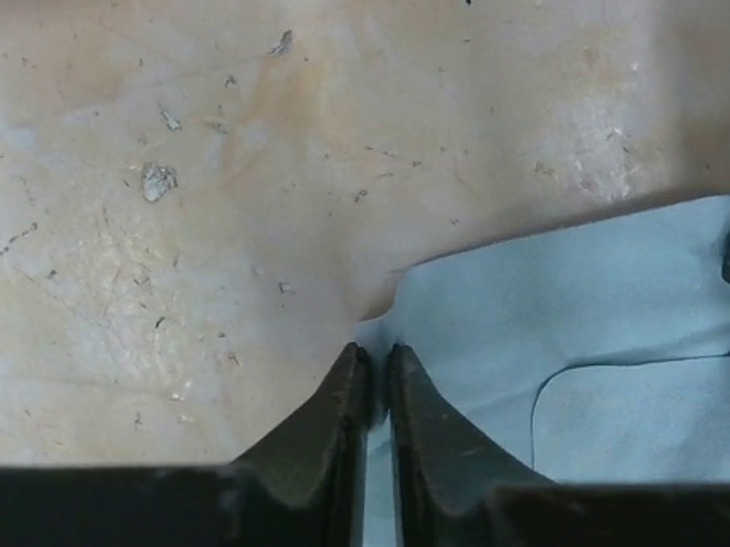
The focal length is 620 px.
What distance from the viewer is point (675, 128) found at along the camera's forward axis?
13.7 centimetres

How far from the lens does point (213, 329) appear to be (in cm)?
15.3

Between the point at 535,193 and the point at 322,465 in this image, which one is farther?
the point at 535,193

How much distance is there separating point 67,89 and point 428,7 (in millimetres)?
84

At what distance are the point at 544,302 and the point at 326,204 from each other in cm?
5.7

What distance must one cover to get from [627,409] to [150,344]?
0.120m

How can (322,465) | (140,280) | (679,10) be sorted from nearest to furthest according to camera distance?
(322,465) → (679,10) → (140,280)

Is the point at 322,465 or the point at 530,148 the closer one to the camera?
the point at 322,465

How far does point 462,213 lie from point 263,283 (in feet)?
0.164

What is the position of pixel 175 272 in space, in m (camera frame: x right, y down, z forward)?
(-0.046, 0.000, 0.151)

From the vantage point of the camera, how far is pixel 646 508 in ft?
0.105

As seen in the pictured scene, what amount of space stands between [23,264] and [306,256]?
0.070 meters

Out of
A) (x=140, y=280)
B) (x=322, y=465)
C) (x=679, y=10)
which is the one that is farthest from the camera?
(x=140, y=280)

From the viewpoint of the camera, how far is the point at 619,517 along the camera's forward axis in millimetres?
32

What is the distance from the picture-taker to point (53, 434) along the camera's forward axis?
6.38 inches

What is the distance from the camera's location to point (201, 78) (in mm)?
141

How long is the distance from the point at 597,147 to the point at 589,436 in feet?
0.234

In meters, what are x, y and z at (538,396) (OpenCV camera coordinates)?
(0.043, 0.031, 0.153)

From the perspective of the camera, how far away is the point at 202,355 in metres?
0.155

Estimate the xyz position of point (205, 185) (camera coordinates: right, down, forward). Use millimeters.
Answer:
(-37, -21, 146)

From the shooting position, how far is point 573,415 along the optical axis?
0.153 metres

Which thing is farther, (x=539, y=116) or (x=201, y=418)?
(x=201, y=418)

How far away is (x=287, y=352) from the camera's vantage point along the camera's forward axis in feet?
0.503
